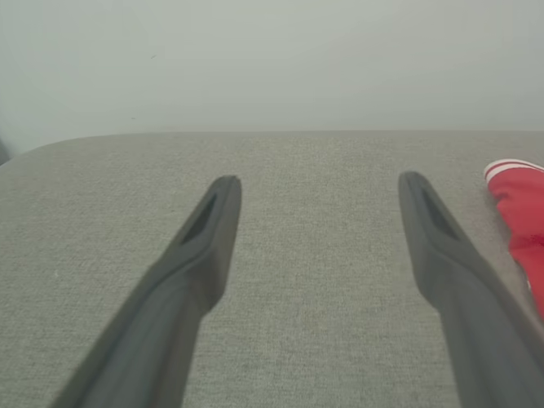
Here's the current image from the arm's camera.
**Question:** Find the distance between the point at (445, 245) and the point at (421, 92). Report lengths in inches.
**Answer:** Around 24.7 in.

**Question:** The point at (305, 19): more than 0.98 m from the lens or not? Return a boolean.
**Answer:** false

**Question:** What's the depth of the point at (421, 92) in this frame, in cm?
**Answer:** Approximately 63.1 cm.

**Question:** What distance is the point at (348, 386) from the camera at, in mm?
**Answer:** Roughly 219 mm from the viewpoint.

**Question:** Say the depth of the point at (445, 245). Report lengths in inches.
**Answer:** 3.0 in, roughly.

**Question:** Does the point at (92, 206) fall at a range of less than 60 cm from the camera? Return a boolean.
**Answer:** true

